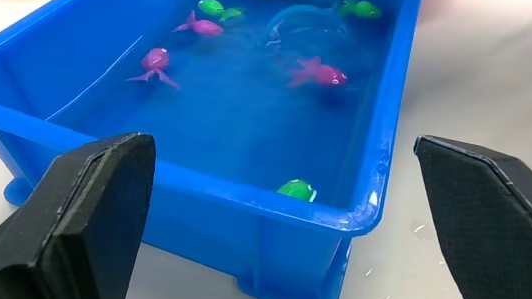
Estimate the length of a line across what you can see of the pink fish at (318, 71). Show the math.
Real span ≈ 3.5 cm
Edge pixels: (290, 72), (340, 71)
Span in the image = √((340 - 290)² + (72 - 71)²) = 50 px
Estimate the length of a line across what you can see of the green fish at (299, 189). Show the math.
Real span ≈ 1.8 cm
Edge pixels: (284, 185), (316, 194)
Span in the image = √((316 - 284)² + (194 - 185)²) = 33 px
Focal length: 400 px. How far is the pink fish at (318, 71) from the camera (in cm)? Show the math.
Distance = focal length · real span / span in the image = 400 · 3.5 / 50 = 28.0 cm
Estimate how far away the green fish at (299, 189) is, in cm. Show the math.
Distance = focal length · real span / span in the image = 400 · 1.8 / 33 = 21.8 cm
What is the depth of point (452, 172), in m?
0.083
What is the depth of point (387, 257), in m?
0.194
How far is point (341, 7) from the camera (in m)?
0.327
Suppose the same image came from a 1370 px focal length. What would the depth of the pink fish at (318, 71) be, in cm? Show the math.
Distance = focal length · real span / span in the image = 1370 · 3.5 / 50 = 95.9 cm
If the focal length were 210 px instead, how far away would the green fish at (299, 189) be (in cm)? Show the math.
Distance = focal length · real span / span in the image = 210 · 1.8 / 33 = 11.5 cm
